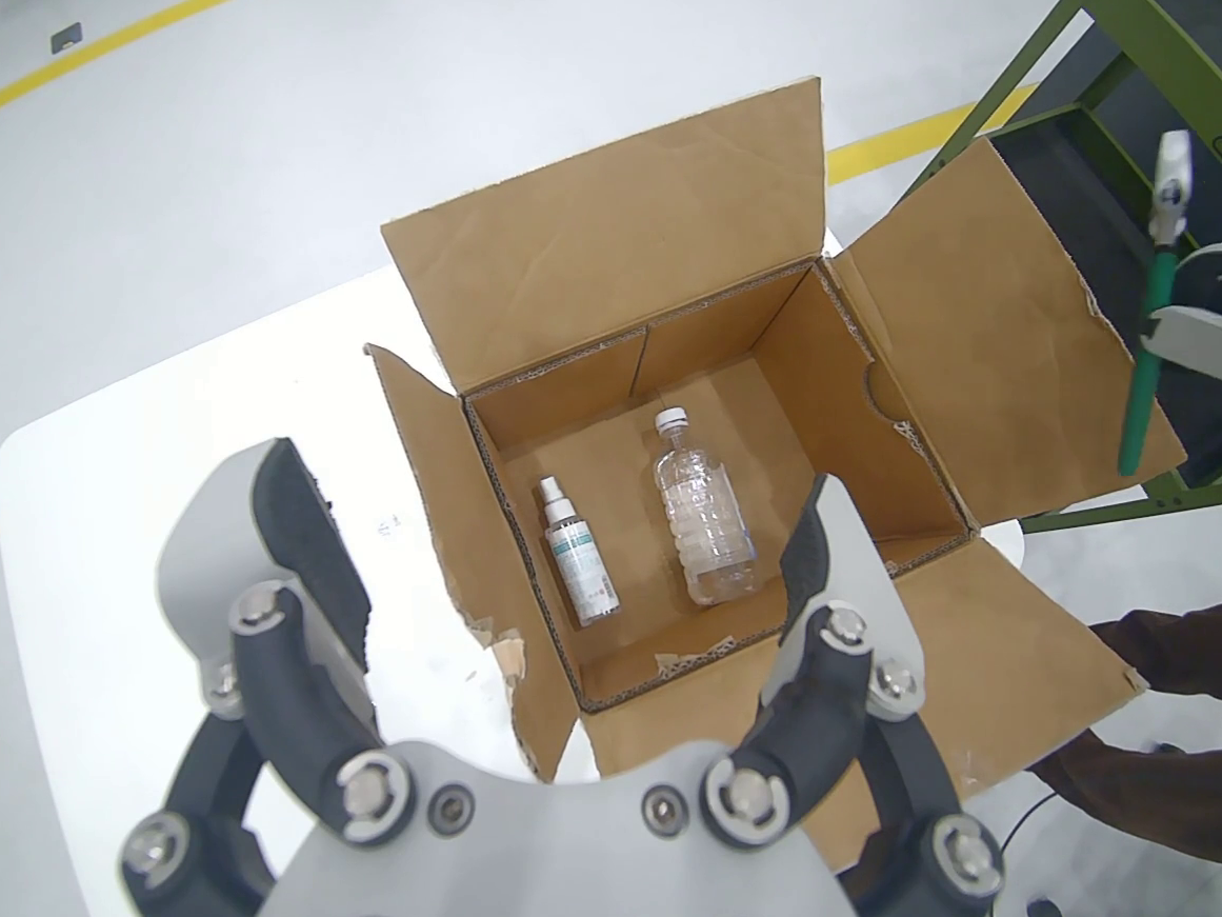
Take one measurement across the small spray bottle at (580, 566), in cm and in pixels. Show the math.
Actual size: about 14.0 cm
Edge pixels: (545, 477), (601, 617)
Size in the image = sqrt((601 - 545)^2 + (617 - 477)^2) = 151 px
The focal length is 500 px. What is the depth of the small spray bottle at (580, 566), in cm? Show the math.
Distance = focal length * actual size / size in the image = 500 * 14.0 / 151 = 46.4 cm
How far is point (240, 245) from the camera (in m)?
1.270
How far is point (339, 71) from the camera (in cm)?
140.3
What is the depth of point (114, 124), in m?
1.373
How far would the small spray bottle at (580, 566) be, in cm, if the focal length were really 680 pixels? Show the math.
Distance = focal length * actual size / size in the image = 680 * 14.0 / 151 = 63.0 cm
